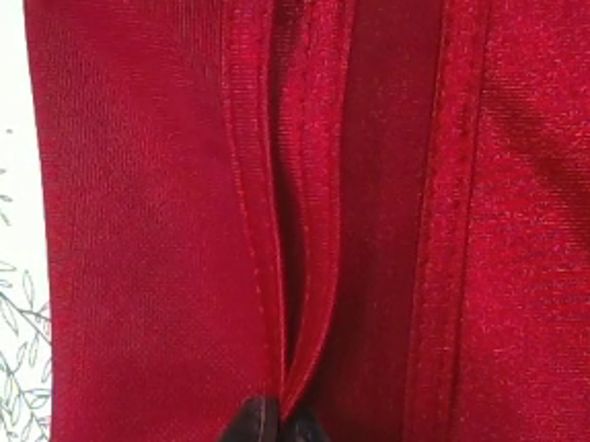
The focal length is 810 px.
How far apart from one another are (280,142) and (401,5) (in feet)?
0.102

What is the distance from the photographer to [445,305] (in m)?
0.139

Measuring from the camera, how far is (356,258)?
0.462 ft

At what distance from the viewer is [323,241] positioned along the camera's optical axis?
141 millimetres

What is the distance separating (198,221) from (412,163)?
0.040 meters

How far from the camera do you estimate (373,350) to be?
140mm

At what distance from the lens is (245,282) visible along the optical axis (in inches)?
5.74

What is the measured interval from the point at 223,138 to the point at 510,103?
0.164 ft

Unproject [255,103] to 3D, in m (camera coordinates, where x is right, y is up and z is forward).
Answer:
(-0.007, 0.020, 0.144)

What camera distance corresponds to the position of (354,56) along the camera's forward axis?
0.143 metres

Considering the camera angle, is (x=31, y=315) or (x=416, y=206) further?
(x=31, y=315)

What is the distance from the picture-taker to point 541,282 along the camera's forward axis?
13.6 cm

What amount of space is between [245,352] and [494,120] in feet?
0.195

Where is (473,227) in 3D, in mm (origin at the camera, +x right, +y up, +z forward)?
(31, -1, 139)

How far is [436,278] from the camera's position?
0.139 metres

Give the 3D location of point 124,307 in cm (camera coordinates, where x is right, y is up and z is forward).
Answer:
(-3.3, -1.7, 15.3)

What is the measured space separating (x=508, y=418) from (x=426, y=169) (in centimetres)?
4.5

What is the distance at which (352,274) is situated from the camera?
0.462 feet

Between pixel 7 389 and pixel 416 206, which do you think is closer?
pixel 416 206

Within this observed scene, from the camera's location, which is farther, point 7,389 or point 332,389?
point 7,389
